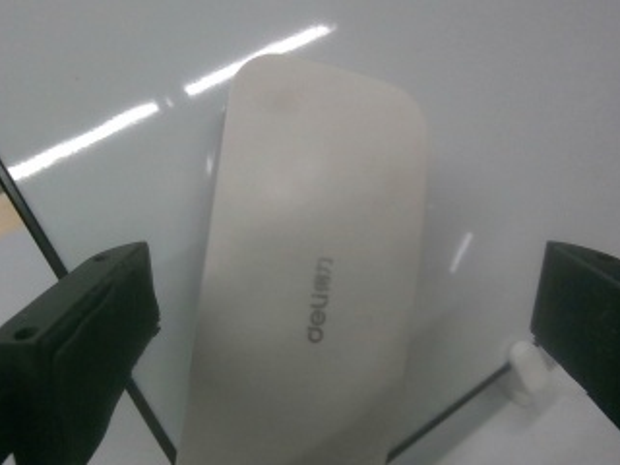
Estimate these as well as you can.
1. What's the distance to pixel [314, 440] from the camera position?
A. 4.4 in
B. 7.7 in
A
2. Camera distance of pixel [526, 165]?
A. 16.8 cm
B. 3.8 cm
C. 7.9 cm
A
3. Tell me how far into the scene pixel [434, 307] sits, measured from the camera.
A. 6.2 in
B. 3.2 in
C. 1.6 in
A
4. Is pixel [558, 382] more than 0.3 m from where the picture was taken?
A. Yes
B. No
B
